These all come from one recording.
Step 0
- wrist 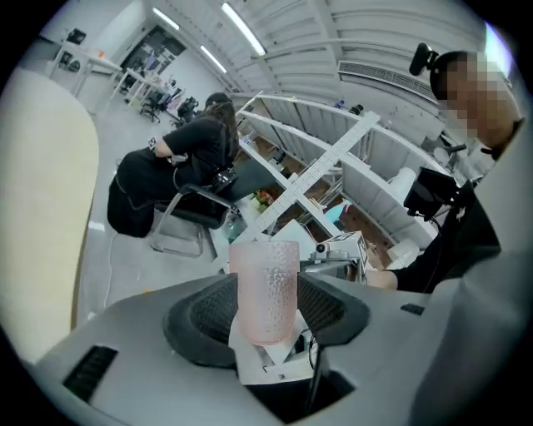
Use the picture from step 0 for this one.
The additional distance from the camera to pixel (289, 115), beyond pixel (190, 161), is 1.06 meters.
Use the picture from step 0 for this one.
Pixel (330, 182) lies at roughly 1.32 meters from the camera.
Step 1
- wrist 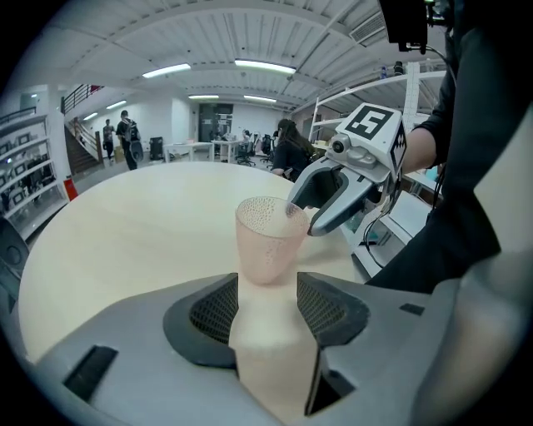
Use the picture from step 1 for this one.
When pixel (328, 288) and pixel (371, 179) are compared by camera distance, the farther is pixel (371, 179).
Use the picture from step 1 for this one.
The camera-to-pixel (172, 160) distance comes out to 3.68 meters.
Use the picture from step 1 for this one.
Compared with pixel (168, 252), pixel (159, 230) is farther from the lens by 0.04 meters.
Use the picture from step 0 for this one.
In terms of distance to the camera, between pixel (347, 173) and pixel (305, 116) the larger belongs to pixel (305, 116).
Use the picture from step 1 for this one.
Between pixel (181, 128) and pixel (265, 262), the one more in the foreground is pixel (265, 262).
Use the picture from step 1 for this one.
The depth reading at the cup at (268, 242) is 0.11 meters.
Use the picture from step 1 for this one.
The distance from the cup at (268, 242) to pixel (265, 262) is 0.03 meters.
